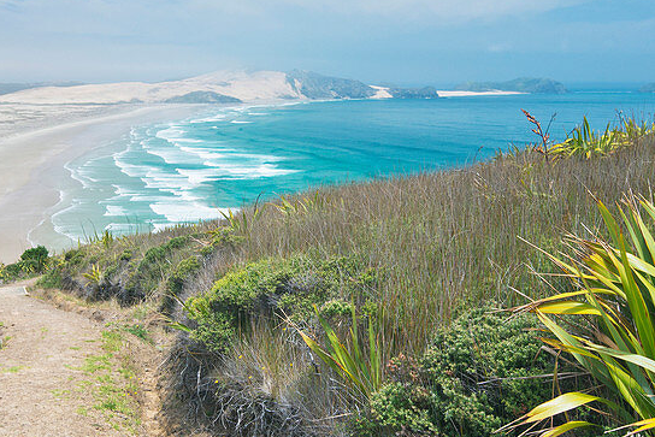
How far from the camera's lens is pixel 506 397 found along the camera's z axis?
9.25 feet

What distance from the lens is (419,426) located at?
9.63 ft

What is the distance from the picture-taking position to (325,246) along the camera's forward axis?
17.8ft

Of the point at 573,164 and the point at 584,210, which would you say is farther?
the point at 573,164

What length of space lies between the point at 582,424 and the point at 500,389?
52 cm

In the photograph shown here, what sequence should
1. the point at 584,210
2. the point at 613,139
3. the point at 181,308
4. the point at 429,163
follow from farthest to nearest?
1. the point at 429,163
2. the point at 613,139
3. the point at 181,308
4. the point at 584,210

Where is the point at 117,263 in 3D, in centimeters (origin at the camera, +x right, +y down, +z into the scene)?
(-430, 92, 1073)

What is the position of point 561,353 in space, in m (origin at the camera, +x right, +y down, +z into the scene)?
(1.15, 0.69, 2.93)

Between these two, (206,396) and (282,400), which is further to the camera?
(206,396)

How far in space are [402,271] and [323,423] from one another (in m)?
1.23

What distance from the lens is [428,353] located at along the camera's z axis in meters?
3.20

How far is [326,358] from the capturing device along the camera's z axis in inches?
141

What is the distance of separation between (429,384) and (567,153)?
220 inches

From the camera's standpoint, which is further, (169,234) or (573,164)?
(169,234)

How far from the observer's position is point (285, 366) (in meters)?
4.05

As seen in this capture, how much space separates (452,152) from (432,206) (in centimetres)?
3822

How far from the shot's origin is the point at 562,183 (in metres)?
5.44

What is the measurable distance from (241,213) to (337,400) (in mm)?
5512

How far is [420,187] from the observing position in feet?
23.2

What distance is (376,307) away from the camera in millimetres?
3861

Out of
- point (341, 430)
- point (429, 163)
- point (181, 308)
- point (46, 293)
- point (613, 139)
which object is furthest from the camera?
point (429, 163)

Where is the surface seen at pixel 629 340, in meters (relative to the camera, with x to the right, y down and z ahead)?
(1.34, 0.56, 2.67)

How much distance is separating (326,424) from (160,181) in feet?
117
